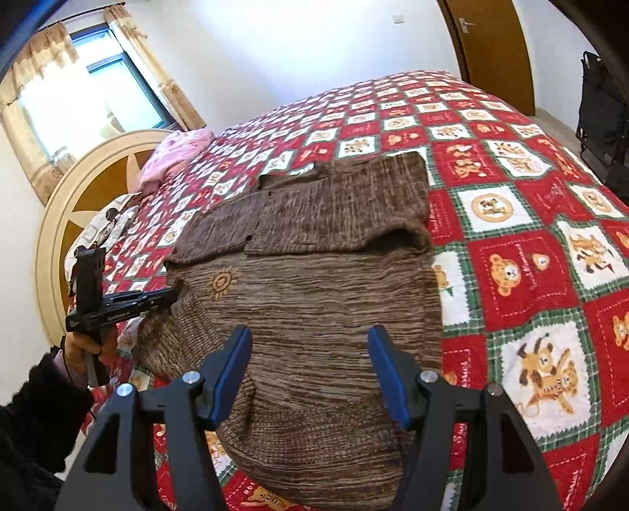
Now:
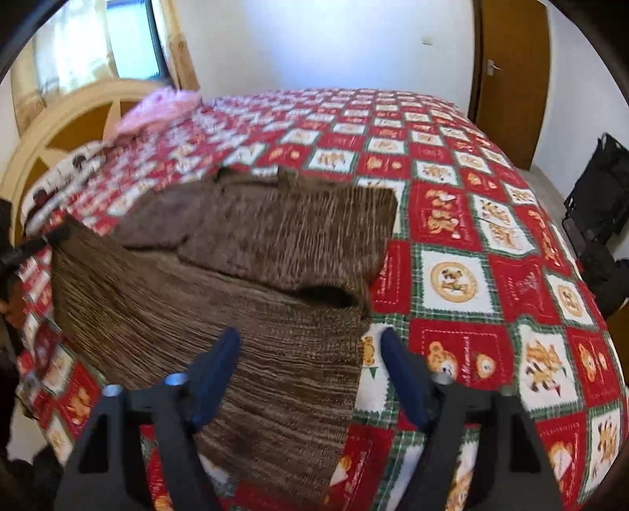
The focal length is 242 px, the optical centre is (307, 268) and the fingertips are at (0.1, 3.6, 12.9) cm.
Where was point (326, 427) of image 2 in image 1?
[423, 348]
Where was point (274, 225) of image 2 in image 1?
[327, 205]
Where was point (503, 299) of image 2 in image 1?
[537, 210]
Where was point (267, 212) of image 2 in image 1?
[317, 198]
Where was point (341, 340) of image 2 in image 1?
[415, 272]
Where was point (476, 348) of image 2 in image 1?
[529, 251]
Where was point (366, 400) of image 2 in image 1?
[452, 315]
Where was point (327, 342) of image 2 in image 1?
[403, 278]
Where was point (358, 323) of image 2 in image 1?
[425, 255]
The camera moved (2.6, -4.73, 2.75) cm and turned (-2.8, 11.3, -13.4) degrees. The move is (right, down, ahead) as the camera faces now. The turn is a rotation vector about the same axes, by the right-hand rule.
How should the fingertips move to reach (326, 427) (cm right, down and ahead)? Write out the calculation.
In image 1: (423, 348)
Lens distortion: too large to triangulate
Depth by eye ≈ 14.4 cm
Right of the camera ≈ 1.3 cm
Down from the camera ≈ 11.3 cm
Offset = (right, down, depth) - fingertips = (1.3, 11.3, 14.4) - (0.1, 3.6, 12.9) = (1.2, 7.7, 1.5) cm
Would closing now pinch that exact spot? no
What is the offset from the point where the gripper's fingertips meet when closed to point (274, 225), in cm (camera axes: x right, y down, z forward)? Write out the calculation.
In image 1: (327, 205)
Lens distortion: small
Without the rotation = (327, 205) rotated by (2.8, -11.3, 13.4) degrees = (295, 193)
Shift in y = 193 - 225 = -32 px
Pixels from centre = 193 - 268 = -75 px
Depth = (focal length · move down - pixels from centre · move ahead) / shift = (242 · (-4.73) - (-75) · 2.75) / (-32) = (-1144.66 - (-206.25)) / (-32) = -938.41 / (-32) = 29.3 cm
Right of the camera = (x - centre x) · depth / focal length = (274 - 307) · 29.3 / 242 = -4.0 cm
Down from the camera = (y - centre y) · depth / focal length = (225 - 268) · 29.3 / 242 = -5.2 cm
Offset = (right, down, depth) - fingertips = (-4.0, -5.2, 29.3) - (0.1, 3.6, 12.9) = (-4.1, -8.8, 16.4) cm
Would closing now pinch that exact spot? no
